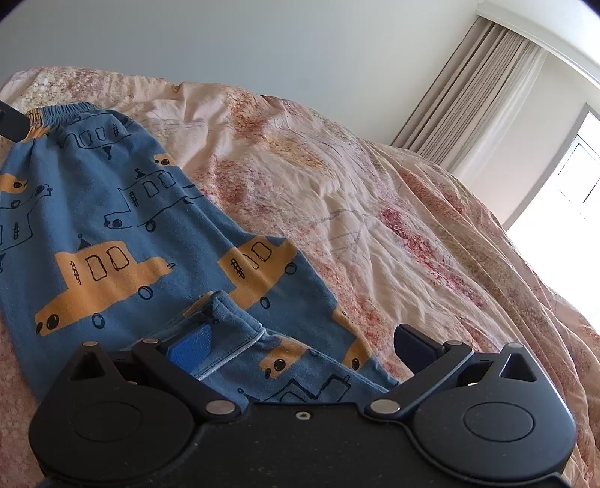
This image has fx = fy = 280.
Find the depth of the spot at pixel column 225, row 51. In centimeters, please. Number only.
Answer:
113.8
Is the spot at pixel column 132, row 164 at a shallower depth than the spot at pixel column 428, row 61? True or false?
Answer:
true
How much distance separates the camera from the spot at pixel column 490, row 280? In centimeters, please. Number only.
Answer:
48.4
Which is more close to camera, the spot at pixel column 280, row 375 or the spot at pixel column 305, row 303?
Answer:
spot at pixel column 280, row 375
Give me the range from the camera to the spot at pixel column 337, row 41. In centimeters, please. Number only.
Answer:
140.6
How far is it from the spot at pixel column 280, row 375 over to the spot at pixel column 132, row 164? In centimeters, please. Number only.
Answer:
20.3
